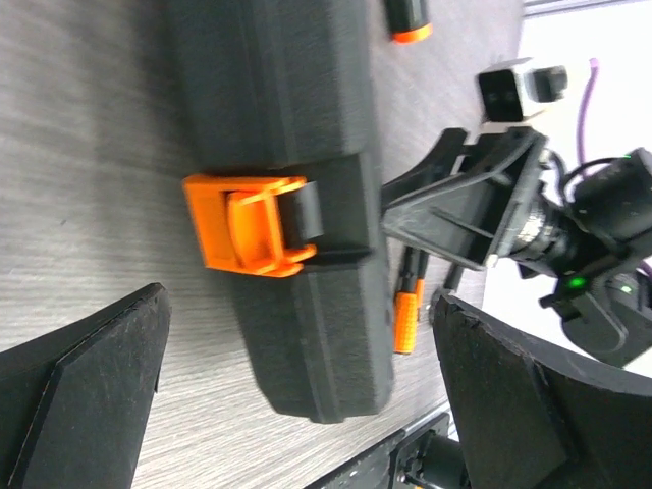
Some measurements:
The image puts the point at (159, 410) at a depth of 23.5 cm.
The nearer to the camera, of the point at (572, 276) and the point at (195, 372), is the point at (195, 372).
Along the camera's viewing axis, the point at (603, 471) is 6.6 cm out.
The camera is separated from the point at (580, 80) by 80.9 cm.
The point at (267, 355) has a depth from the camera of 20.1 cm.
